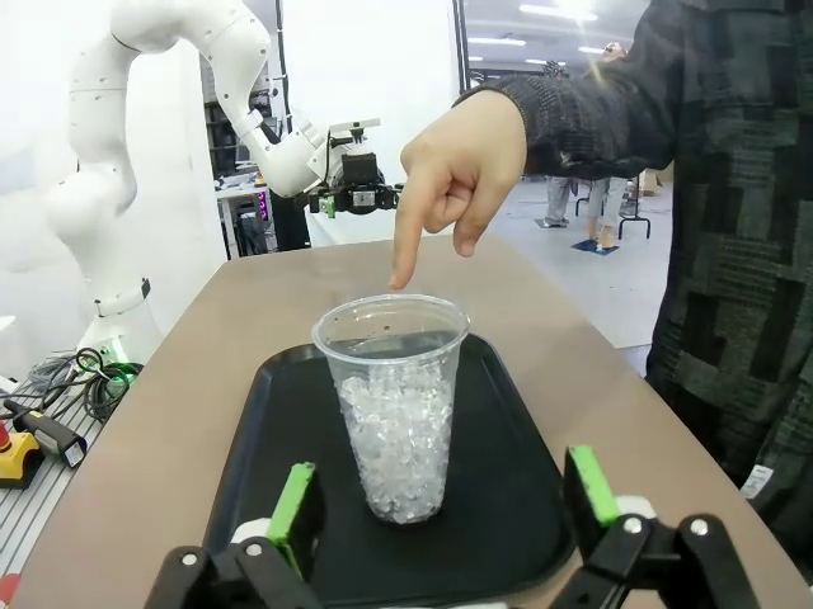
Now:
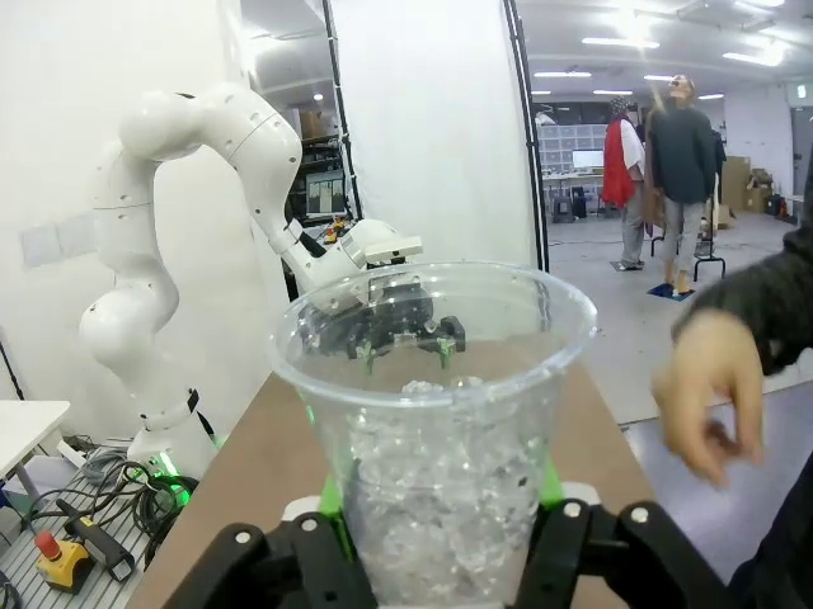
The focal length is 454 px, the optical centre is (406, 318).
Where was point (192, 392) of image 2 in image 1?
[145, 281]
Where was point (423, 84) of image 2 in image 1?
[364, 31]
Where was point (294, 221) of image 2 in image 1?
[255, 111]
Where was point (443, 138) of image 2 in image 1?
[380, 83]
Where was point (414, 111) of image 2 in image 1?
[354, 56]
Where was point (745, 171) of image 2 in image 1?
hidden
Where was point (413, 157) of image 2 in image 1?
[350, 100]
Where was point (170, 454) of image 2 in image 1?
[122, 341]
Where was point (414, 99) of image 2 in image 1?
[354, 45]
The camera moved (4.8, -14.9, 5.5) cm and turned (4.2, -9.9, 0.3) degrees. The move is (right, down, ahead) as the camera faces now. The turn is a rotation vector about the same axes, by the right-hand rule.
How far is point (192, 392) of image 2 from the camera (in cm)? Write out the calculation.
Match in image 1: (145, 281)
Lens distortion: too large to triangulate
Estimated depth ≈ 78.4 cm
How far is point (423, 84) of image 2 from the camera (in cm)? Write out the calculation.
Match in image 1: (364, 31)
Lens distortion: too large to triangulate
Estimated depth ≈ 196.6 cm
